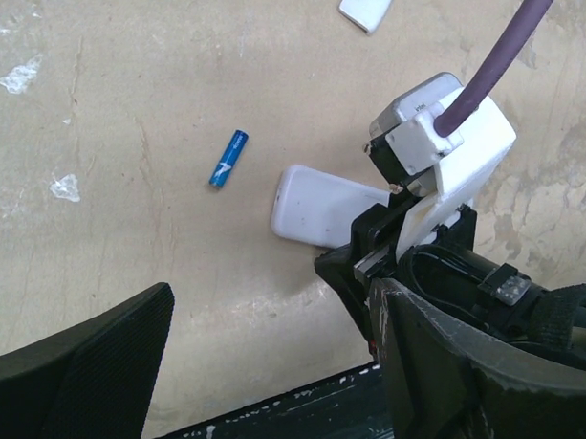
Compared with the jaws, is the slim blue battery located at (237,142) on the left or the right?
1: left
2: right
1
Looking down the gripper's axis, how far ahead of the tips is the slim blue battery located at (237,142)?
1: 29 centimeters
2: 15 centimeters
2
